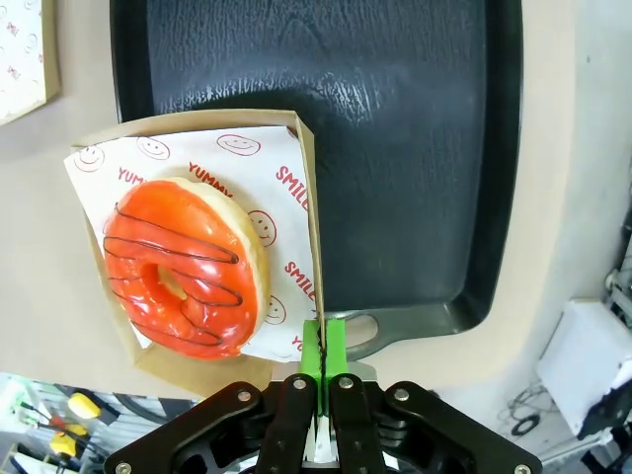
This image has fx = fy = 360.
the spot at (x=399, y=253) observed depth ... 29 centimeters
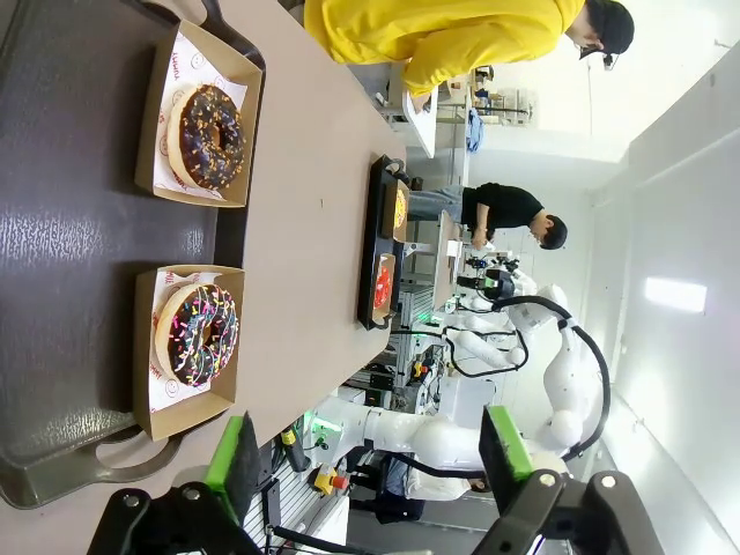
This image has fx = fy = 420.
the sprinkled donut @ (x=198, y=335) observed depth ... 34 centimeters
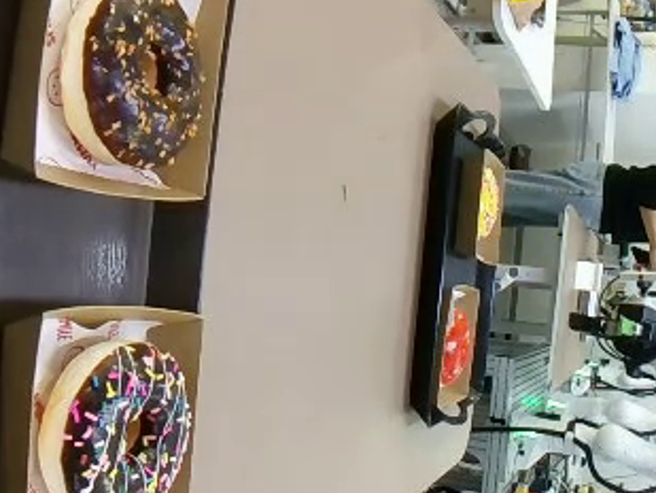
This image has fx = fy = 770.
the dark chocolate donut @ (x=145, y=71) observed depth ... 35 centimeters
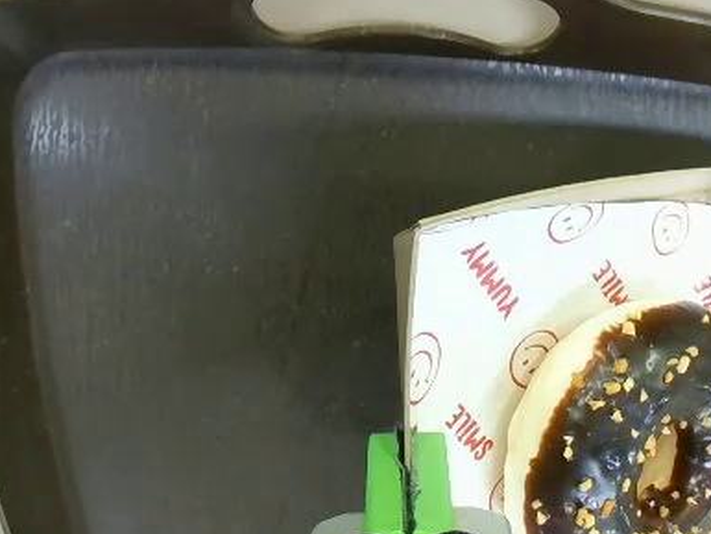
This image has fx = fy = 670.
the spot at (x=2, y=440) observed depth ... 21 centimeters
